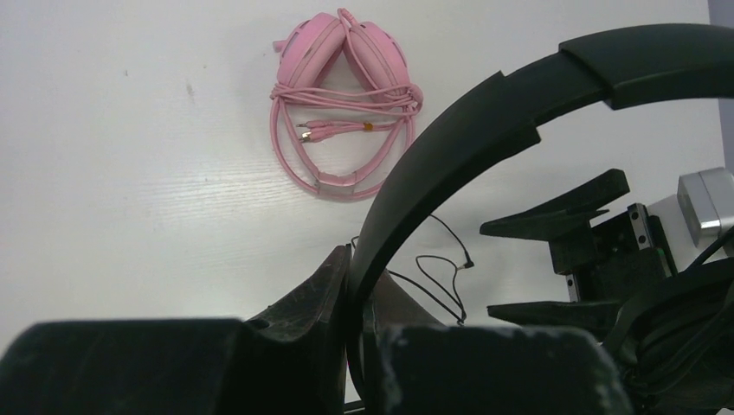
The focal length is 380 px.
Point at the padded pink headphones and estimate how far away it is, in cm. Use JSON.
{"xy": [327, 34], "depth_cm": 40.0}
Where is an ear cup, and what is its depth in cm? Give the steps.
Location: (376, 49)
Edges: (360, 23), (388, 87)
Span in the image = √((388 − 360)² + (87 − 23)²) = 70 px
Real span ≈ 7.7 cm
Depth = focal length × real span ÷ span in the image = 380 × 7.7 ÷ 70 = 41.8 cm
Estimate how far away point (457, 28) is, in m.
0.54
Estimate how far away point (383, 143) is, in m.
0.51
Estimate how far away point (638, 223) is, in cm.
28.8
